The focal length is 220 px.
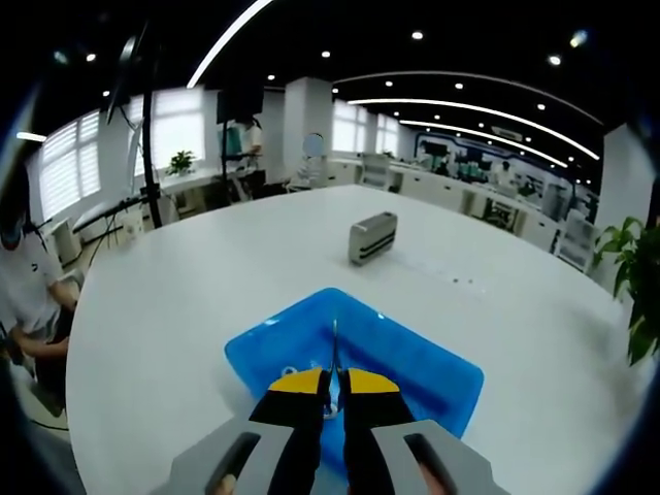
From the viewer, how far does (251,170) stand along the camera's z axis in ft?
6.47

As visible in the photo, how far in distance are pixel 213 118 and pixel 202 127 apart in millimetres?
298

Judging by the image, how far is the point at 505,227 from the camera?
3.43 meters

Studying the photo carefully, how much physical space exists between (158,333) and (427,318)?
0.34 meters

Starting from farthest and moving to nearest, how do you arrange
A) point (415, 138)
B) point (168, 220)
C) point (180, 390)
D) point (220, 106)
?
point (415, 138)
point (168, 220)
point (220, 106)
point (180, 390)

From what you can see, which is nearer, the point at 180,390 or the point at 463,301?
the point at 180,390

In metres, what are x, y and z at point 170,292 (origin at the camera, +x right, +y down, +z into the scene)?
(-0.247, 0.042, 0.264)

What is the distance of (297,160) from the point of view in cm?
377.8

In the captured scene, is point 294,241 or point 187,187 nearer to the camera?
point 294,241

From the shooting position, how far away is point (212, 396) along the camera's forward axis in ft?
0.49

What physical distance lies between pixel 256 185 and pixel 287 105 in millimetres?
2477

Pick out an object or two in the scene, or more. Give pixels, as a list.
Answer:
- thin tweezers [335,352]

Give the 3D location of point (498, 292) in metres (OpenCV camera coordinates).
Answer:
(0.298, 0.050, 0.307)

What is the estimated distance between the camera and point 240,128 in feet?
4.50

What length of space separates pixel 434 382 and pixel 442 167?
564.8cm

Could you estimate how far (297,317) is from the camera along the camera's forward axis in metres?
0.19

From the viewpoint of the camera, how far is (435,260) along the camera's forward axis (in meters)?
0.40

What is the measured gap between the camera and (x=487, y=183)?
3793mm
